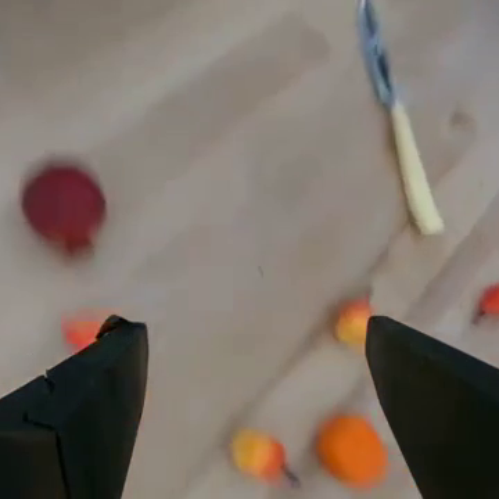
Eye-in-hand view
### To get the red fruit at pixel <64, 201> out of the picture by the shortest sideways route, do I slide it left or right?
left

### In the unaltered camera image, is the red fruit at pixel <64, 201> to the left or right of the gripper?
left

